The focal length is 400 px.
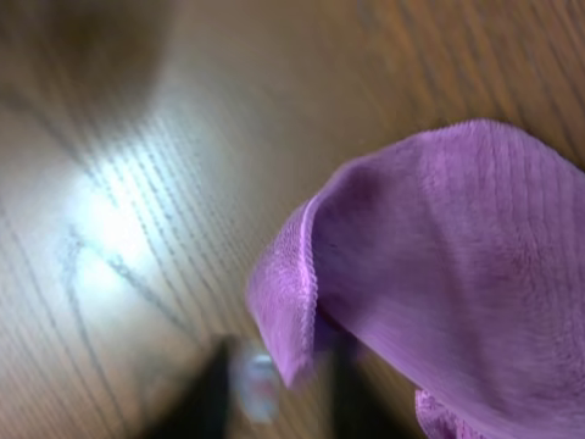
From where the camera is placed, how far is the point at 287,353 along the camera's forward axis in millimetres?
238

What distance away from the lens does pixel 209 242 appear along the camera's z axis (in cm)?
24.0

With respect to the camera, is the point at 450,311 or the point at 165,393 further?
the point at 165,393

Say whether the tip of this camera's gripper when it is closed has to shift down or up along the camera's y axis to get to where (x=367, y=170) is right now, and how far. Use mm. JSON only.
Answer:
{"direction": "up", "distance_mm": 61}

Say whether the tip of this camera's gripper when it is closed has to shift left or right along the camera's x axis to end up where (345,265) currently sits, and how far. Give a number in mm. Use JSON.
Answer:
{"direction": "right", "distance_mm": 33}

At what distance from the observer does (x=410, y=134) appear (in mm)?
221

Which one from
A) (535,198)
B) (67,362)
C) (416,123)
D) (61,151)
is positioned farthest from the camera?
(67,362)

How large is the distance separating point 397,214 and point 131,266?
0.166 metres

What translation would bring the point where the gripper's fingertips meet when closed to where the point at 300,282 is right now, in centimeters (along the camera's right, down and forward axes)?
(0.9, 0.1, 12.8)

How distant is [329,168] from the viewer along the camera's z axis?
0.228 m

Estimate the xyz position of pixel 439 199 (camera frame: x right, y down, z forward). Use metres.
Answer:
(0.075, -0.010, 0.205)

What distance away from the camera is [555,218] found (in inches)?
7.87

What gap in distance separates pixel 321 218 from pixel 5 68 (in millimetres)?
217

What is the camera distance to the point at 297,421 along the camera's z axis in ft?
0.824

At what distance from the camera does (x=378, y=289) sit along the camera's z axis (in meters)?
0.219

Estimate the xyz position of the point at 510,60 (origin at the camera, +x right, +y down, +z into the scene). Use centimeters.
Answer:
(11.5, -8.4, 21.2)

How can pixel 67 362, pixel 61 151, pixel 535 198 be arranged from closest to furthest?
1. pixel 535 198
2. pixel 61 151
3. pixel 67 362

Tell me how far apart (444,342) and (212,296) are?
136 millimetres

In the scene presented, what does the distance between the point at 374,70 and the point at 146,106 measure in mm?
134

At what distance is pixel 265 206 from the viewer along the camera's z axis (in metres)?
0.234

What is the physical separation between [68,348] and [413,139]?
257 mm

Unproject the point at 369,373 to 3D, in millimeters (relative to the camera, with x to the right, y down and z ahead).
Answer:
(46, 92, 239)

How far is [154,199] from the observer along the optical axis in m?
0.240

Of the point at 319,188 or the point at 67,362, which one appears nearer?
the point at 319,188

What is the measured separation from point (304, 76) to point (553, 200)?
0.144m

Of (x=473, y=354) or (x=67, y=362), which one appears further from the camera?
(x=67, y=362)

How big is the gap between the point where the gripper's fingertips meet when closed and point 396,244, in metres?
0.135
